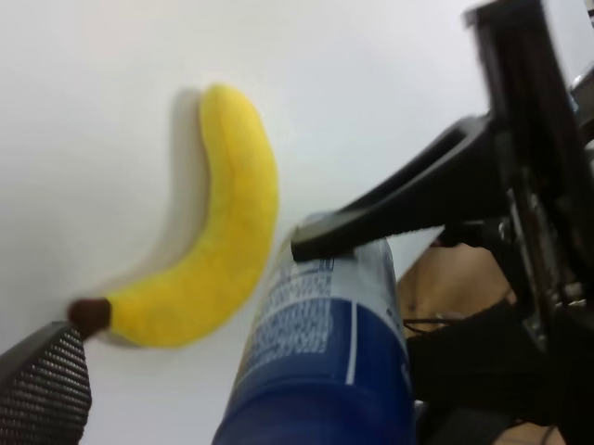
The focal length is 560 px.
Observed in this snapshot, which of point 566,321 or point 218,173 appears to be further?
point 218,173

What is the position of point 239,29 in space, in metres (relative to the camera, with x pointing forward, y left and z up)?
(0.398, 0.042, 0.136)

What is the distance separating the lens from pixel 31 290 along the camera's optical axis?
0.319m

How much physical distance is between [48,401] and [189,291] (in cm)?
23.3

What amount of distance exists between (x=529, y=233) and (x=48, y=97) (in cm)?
27.0

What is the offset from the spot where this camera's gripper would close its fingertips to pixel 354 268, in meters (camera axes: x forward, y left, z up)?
(0.064, -0.014, 0.013)

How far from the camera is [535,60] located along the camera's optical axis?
0.161 m

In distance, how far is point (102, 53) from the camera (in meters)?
0.341

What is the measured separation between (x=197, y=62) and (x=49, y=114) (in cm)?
10.2

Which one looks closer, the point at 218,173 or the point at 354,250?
the point at 354,250

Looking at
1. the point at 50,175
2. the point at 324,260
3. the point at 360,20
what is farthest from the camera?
the point at 360,20

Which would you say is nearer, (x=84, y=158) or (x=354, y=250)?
(x=354, y=250)

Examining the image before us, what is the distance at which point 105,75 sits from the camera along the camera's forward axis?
13.48 inches

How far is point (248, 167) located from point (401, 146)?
189 mm

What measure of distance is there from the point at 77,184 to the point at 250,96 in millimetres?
136

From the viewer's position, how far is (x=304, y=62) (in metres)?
0.433

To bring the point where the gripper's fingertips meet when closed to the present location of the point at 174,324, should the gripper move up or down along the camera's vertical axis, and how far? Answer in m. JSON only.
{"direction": "down", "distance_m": 0.031}

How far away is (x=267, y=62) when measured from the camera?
1.353ft

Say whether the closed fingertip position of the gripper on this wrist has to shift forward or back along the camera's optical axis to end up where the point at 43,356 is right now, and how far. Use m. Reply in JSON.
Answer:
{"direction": "back", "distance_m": 0.019}

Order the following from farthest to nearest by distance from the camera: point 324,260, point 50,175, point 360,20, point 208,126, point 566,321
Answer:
point 360,20
point 208,126
point 50,175
point 324,260
point 566,321

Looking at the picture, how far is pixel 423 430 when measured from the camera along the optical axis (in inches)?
19.33

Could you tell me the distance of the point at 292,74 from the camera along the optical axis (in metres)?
0.426

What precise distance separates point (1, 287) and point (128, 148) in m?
0.107

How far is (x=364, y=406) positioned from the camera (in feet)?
0.417

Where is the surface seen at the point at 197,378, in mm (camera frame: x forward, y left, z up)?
(380, 69, -104)

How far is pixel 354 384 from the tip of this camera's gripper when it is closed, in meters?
0.017

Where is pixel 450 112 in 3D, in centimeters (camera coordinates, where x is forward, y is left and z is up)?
(53.7, -14.2, 10.5)
